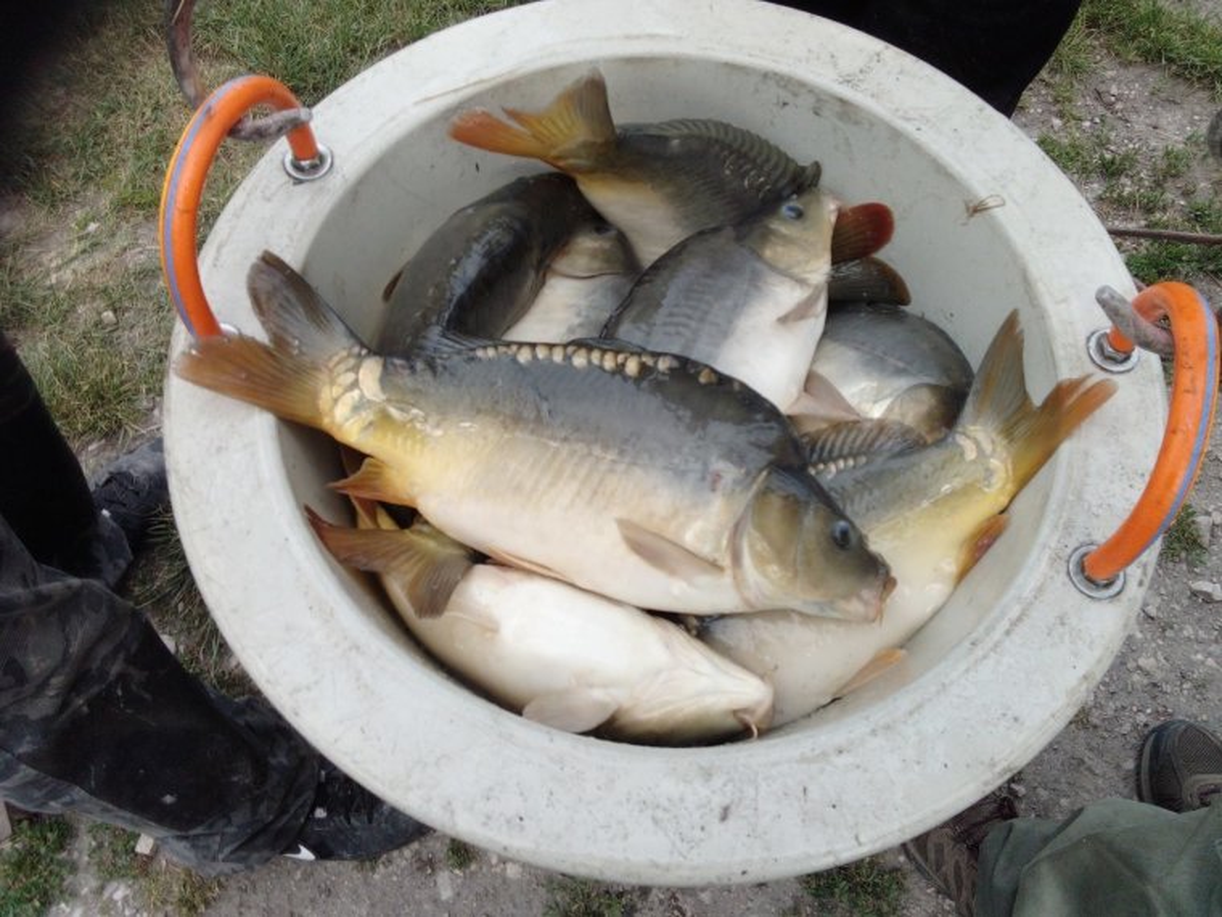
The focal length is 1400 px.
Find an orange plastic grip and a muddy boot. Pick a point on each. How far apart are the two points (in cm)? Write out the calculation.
Orange plastic grip: at (1179, 423), depth ≈ 80.9 cm
Muddy boot: at (351, 822), depth ≈ 125.7 cm
Gap in the image plane ≈ 66.0 cm
Depth gap = 125.7 − 80.9 = 44.8 cm
Straight-line distance = √(gap in the image plane² + depth gap²) = √(66.0² + 44.8²) = 79.8 cm
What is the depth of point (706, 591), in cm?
96.5
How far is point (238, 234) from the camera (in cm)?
101.8
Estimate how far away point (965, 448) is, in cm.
100.6
